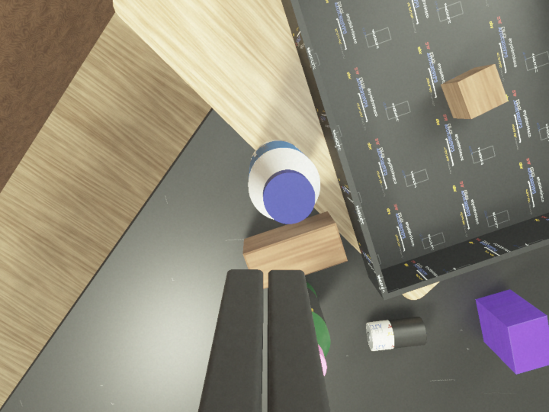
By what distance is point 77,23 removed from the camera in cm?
86.2

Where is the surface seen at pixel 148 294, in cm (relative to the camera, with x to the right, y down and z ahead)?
(-11.7, 8.3, 39.8)

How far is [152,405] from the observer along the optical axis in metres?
0.42

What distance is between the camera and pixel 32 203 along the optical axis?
1074 mm

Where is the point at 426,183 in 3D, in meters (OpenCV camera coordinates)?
(0.136, -0.020, 0.382)

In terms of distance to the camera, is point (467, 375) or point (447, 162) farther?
point (467, 375)

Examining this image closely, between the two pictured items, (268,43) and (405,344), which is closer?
(268,43)

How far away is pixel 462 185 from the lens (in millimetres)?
384

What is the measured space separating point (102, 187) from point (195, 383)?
775mm

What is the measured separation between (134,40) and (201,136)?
760 millimetres

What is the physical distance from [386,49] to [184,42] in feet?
0.55

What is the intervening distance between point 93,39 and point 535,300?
989mm

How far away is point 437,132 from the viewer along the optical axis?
0.37m

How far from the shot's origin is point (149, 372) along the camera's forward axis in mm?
416

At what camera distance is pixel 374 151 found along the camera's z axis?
374mm

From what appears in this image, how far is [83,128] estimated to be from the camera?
1.04m

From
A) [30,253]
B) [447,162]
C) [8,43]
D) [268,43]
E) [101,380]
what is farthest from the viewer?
[30,253]

